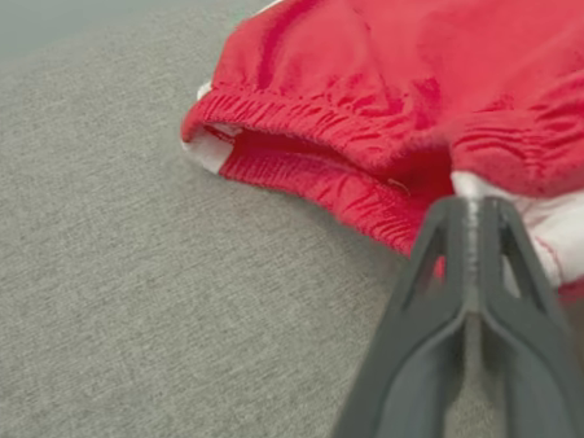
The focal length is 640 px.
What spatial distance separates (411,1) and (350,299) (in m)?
0.171

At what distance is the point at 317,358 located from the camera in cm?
19.7

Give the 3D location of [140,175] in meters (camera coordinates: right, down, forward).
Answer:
(-0.059, -0.018, 0.278)

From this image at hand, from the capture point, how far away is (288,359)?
19.9 cm

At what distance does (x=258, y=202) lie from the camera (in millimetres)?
248

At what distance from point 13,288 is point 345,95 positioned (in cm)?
13.5

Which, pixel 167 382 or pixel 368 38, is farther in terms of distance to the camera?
pixel 368 38

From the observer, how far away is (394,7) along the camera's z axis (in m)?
0.304

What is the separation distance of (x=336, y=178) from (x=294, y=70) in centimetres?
6.9

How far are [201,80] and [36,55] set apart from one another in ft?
0.468

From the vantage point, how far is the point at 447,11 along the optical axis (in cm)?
28.6

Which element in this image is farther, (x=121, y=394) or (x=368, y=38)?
(x=368, y=38)

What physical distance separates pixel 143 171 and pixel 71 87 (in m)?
0.104

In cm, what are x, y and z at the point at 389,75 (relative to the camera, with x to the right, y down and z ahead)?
(3.9, -5.9, 25.4)

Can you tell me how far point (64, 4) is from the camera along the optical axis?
709mm

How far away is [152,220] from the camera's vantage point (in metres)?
0.257

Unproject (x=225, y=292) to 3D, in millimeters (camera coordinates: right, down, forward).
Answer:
(-20, 24, 222)

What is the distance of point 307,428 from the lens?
0.183 metres

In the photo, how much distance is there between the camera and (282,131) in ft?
0.759

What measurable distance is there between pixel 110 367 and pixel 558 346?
0.553ft
